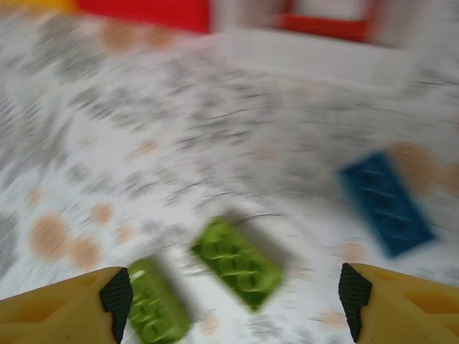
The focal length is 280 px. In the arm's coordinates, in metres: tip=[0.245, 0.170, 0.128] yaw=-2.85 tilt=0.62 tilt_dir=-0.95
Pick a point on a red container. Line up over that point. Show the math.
Red container: at (359, 30)
Spot straight below the gripper: (269, 241)
Offset right in the image ≈ 0.066 m
Offset up in the image ≈ 0.137 m
Image right, in the arm's axes = (cos(yaw), sin(yaw)) = (cos(-2.85), sin(-2.85)) = (-0.958, -0.287)
Image up, in the arm's axes = (-sin(yaw), cos(yaw)) = (0.287, -0.958)
Move = offset right × image right + offset up × image up = 0.066 × (-0.958, -0.287) + 0.137 × (0.287, -0.958) = (-0.024, -0.150) m
Target = tip + move = (0.245, 0.170) + (-0.024, -0.150) = (0.221, 0.020) m
Distance to move = √((-0.024)² + (-0.150)²) = 0.152 m
Lined up already (within 0.02 m)? 0.152 ≥ 0.02, so no
